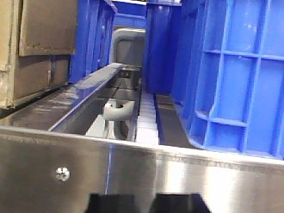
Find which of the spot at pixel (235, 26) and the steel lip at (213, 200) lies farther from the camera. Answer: the spot at pixel (235, 26)
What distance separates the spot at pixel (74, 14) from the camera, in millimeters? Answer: around 695 mm
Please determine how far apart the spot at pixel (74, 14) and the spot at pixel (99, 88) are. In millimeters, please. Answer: around 145 mm
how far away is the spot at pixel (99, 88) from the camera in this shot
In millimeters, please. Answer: around 635 mm
